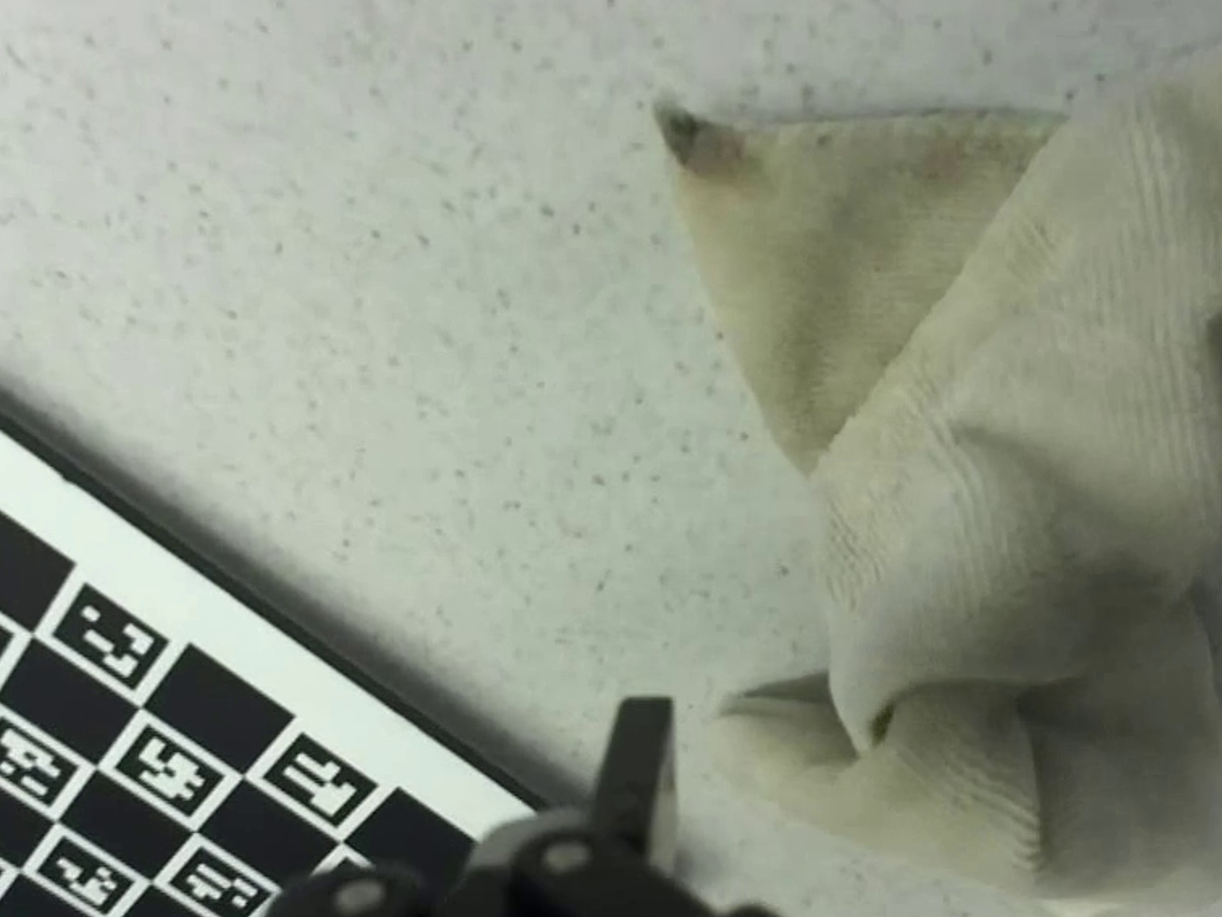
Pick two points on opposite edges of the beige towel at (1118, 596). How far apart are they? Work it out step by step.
Real span ≈ 14.4 cm
Endpoints: (1069, 114), (1150, 908)
Apparent span = √((1150 - 1069)² + (908 - 114)²) = 798 px
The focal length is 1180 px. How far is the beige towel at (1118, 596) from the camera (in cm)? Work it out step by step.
Depth = focal length × real span / apparent span = 1180 × 14.4 / 798 = 21.3 cm
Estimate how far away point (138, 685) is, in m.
0.296
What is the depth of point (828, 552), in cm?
23.3
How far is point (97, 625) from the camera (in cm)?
28.7
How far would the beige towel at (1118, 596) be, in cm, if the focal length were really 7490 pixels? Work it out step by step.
Depth = focal length × real span / apparent span = 7490 × 14.4 / 798 = 135.2 cm
